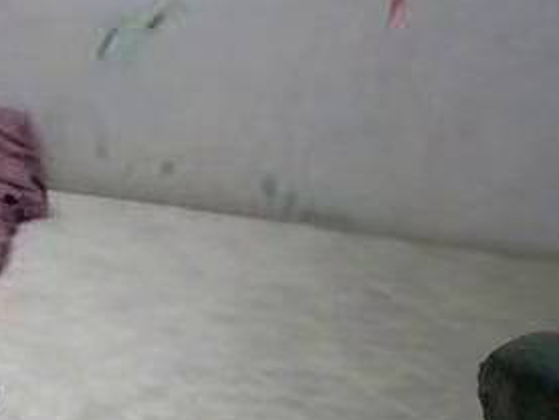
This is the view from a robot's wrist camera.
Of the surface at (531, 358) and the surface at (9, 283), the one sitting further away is the surface at (9, 283).
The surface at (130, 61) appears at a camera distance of 136 centimetres.
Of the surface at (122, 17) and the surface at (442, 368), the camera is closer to the surface at (442, 368).
